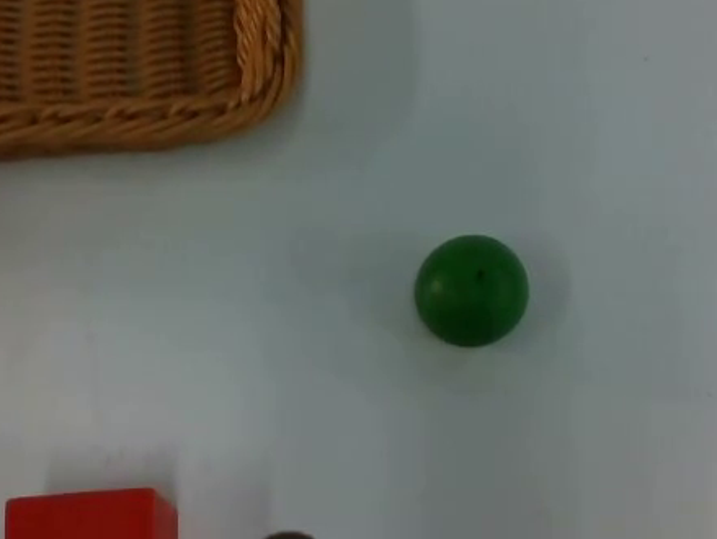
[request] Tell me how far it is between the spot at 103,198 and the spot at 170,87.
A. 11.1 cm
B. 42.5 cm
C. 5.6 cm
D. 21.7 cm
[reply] C
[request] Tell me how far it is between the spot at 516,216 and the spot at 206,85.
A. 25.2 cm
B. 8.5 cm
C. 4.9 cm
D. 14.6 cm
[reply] D
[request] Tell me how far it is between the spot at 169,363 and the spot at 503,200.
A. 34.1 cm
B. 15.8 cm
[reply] B
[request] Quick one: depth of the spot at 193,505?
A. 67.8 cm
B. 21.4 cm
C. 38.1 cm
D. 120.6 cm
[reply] C
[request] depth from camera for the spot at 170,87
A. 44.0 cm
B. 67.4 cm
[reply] A
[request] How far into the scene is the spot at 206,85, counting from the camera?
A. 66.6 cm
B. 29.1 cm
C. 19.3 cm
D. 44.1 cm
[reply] D
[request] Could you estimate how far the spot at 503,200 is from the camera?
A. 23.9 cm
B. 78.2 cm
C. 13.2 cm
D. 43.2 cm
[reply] D
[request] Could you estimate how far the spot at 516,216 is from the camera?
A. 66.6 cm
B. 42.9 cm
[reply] B
